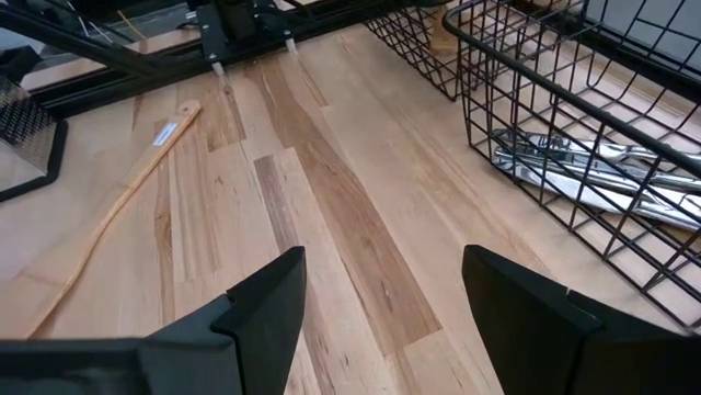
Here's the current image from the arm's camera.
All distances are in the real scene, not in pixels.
What's the straight distance from the point at (409,258) over to the point at (243,132)?
I get 24.2 centimeters.
How far is the point at (648,248) from where the picture was taken?
I'd say 25.0 centimeters.
Quick one: depth of the point at (498,309)?
Approximately 8.5 centimeters.
How far does the camera sit from the point at (348,328)?
24.2 centimeters, roughly.
Where along the depth axis is the point at (409,258), counting from the camera?
That's 27.1 centimeters.
What's the camera's distance to the point at (349,22)?
Approximately 53.0 centimeters.
What is the distance between the camera and the point at (243,132)?
Approximately 39.9 centimeters.
the depth at the point at (192,237)?
The depth is 31.2 centimeters.
